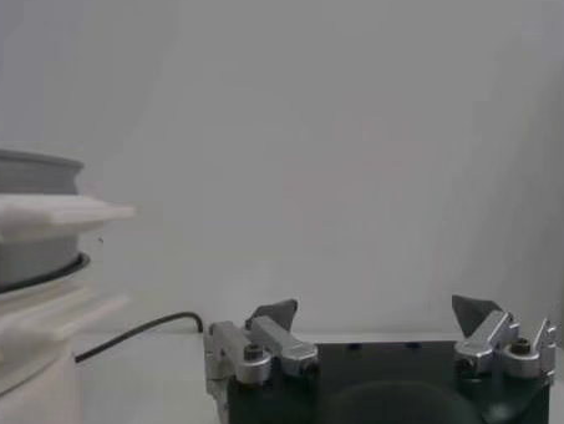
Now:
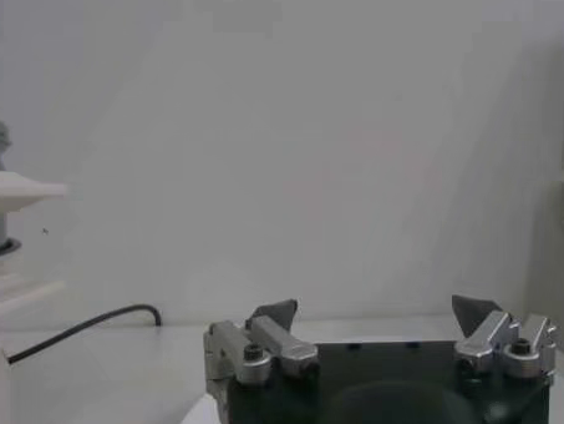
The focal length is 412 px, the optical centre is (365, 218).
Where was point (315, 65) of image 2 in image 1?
[354, 84]
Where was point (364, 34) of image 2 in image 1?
[402, 54]
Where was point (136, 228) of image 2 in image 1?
[183, 240]
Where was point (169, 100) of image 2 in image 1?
[217, 119]
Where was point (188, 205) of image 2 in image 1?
[232, 218]
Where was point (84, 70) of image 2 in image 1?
[140, 92]
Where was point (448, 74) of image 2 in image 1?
[486, 91]
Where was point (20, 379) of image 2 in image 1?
[80, 380]
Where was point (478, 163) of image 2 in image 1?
[515, 180]
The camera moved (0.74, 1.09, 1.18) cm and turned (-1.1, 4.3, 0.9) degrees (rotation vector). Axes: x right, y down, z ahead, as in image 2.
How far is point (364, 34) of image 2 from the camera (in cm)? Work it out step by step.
Same point in image 1: (402, 54)
Lens distortion: small
With the camera's turn undone = (402, 54) rotated by (1.1, -4.3, -0.9) degrees = (369, 45)
Parallax in y = 45 - 34 = 11 px
Pixels from centre = 45 - 218 = -173 px
Depth = (focal length × move down - pixels from centre × move ahead) / parallax = (412 × 1.09 - (-173) × 1.18) / 11 = (449.08 - (-204.14)) / 11 = 653.22 / 11 = 59.4 cm
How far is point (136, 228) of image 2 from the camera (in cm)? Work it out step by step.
Same point in image 1: (183, 240)
Lens distortion: small
With the camera's turn undone = (183, 240) rotated by (1.1, -4.3, -0.9) degrees = (145, 236)
Parallax in x = 145 - 136 = 9 px, too small to triangulate
Estimated depth ≈ 54.8 cm
